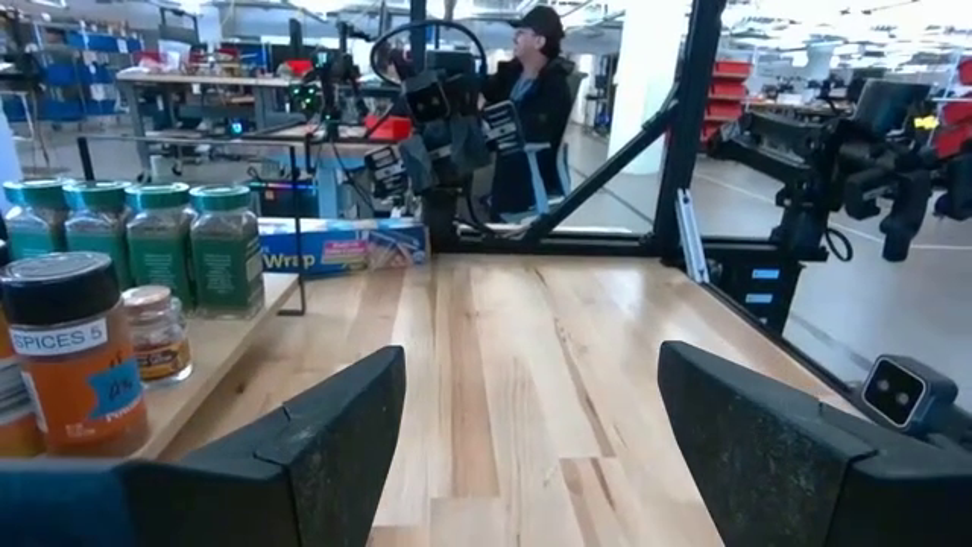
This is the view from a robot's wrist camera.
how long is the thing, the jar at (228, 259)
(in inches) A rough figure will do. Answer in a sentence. The longest measurement of the jar at (228, 259) is around 4 inches.
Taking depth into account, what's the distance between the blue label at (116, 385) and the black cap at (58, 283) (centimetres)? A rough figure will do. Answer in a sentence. The actual distance between the blue label at (116, 385) and the black cap at (58, 283) is close to 6 centimetres.
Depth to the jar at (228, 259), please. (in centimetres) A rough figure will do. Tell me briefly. The depth of the jar at (228, 259) is 40 centimetres.
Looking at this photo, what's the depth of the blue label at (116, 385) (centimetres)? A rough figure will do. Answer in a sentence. The range from the camera to the blue label at (116, 385) is 25 centimetres.
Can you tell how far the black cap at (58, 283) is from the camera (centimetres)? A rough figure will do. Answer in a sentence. From the lens, the black cap at (58, 283) is about 22 centimetres away.
